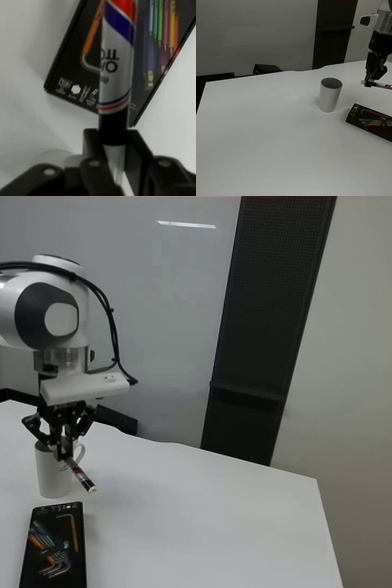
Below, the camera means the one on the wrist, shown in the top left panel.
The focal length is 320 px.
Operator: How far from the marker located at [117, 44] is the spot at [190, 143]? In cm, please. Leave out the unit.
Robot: 24.0
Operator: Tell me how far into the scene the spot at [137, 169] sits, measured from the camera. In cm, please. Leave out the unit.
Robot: 14.5
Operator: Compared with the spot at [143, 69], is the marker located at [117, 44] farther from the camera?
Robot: no
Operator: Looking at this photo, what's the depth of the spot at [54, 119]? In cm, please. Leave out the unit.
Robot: 33.1
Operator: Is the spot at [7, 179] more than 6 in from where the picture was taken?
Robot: yes
